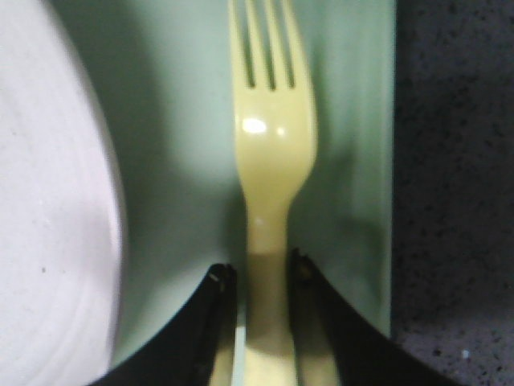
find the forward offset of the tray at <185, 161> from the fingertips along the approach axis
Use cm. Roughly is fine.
2cm

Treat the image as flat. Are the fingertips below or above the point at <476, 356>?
above

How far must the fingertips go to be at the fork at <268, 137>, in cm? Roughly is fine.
5cm

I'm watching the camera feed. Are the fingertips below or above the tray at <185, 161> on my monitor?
below

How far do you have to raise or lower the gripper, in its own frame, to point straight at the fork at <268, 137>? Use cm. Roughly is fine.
up 4cm

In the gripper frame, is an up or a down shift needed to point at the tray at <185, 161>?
up

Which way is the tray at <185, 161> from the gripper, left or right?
left

